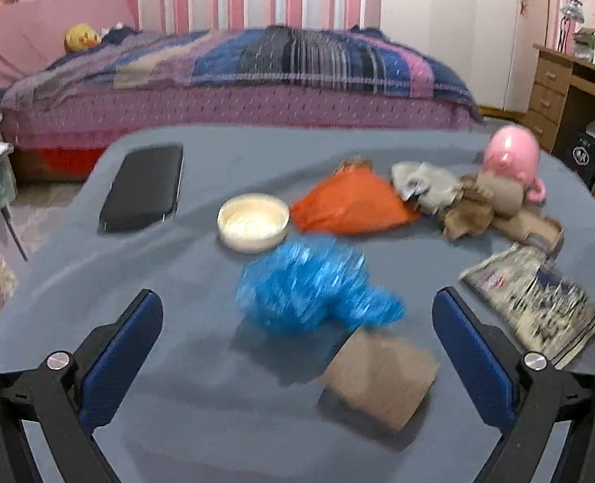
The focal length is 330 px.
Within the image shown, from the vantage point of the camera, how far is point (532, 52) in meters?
1.92

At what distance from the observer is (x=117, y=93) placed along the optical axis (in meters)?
0.98

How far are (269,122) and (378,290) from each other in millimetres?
977

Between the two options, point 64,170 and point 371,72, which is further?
point 64,170

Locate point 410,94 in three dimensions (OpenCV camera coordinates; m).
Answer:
(0.384, -0.486, 0.987)

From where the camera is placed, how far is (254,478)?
137mm

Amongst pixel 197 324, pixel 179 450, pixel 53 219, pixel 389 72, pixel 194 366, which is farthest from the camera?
pixel 53 219

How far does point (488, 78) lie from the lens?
212.4cm

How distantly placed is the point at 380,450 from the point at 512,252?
0.21 meters

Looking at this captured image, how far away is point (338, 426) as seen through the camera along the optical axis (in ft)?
0.53

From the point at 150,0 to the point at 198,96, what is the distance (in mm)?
2320

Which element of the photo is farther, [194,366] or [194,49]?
[194,49]

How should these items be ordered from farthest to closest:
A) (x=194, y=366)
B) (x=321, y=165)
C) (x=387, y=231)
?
(x=321, y=165) > (x=387, y=231) > (x=194, y=366)

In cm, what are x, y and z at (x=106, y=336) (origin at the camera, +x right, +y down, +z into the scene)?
(-5.3, 2.8, 7.8)

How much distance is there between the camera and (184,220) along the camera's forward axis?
283mm

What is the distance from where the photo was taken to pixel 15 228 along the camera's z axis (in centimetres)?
103.5

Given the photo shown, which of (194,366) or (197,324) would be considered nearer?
(194,366)

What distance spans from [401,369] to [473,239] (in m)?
0.18

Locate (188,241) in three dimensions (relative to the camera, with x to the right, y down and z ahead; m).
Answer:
(-0.093, 0.001, 0.274)

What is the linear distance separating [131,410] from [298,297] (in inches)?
4.87

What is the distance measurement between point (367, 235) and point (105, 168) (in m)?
0.34

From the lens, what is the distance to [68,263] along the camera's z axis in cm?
24.4

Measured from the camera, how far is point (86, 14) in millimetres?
1636
